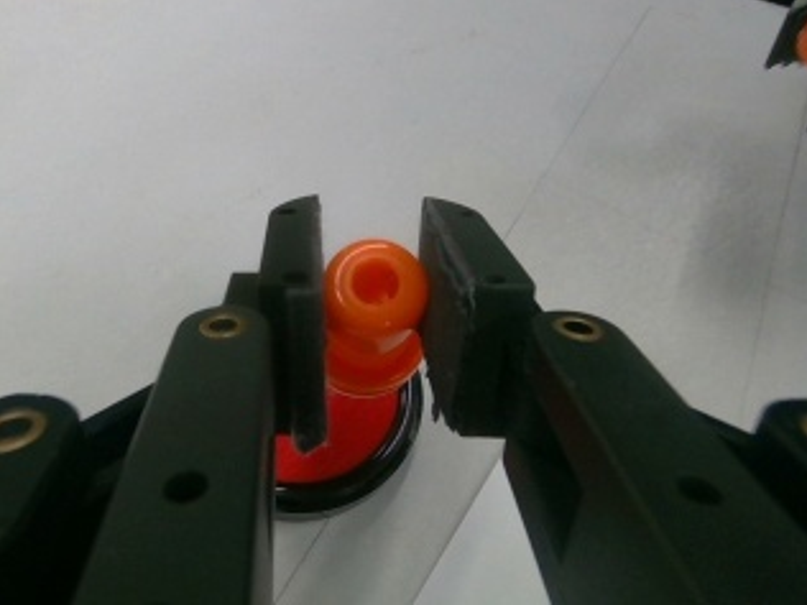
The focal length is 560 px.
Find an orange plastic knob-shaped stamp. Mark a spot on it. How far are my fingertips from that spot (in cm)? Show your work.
Where the fingertips would meet: at (356, 274), depth ~ 10.8 cm
Orange plastic knob-shaped stamp: at (374, 276), depth ~ 10.1 cm
Forward = object depth - fingertip depth = 10.1 - 10.8 = -0.7 cm
Right of the fingertips ~ 0.3 cm
Down from the fingertips ~ 0.1 cm
Straight-line distance = sqrt(forward**2 + right**2 + down**2) = sqrt((-0.7)**2 + 0.3**2 + 0.1**2) = 0.8 cm
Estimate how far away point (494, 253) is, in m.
0.09
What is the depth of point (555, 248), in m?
0.21
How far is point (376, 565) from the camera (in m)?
0.14
